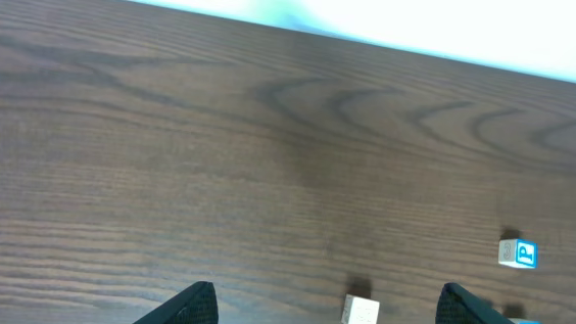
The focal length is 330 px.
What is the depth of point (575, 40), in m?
0.44
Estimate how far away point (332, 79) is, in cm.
43.7
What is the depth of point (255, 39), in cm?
42.8
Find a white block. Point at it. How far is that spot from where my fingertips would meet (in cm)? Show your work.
Where the fingertips would meet: pixel (320, 299), depth ≈ 9.5 cm
White block: pixel (361, 308), depth ≈ 34.8 cm
Forward = object depth − fingertip depth = 34.8 − 9.5 = 25.3 cm
Right of the fingertips ≈ 4.0 cm
Down from the fingertips ≈ 9.9 cm
Distance = √(forward² + right² + down²) = √(25.3² + 4.0² + 9.9²) = 27.5 cm
